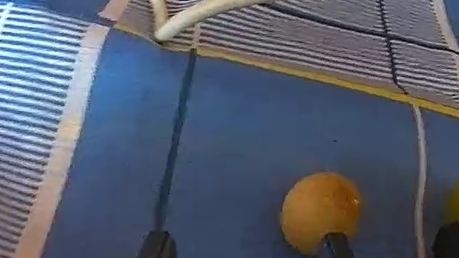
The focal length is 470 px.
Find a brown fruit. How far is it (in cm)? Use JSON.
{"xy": [319, 212], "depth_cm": 14.1}
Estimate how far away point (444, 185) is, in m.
0.174
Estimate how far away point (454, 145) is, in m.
0.186
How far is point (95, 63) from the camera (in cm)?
16.2
